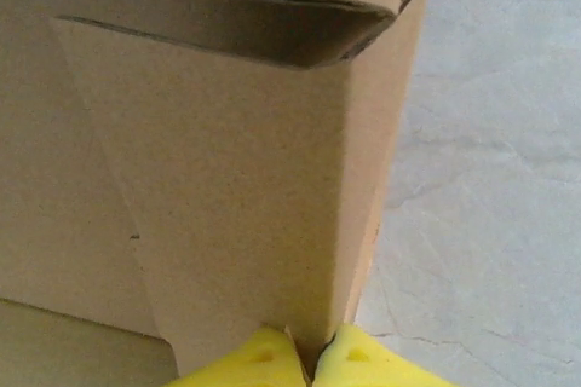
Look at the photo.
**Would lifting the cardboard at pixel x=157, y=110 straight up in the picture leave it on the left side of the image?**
yes

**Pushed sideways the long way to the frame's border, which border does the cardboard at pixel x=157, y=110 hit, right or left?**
right

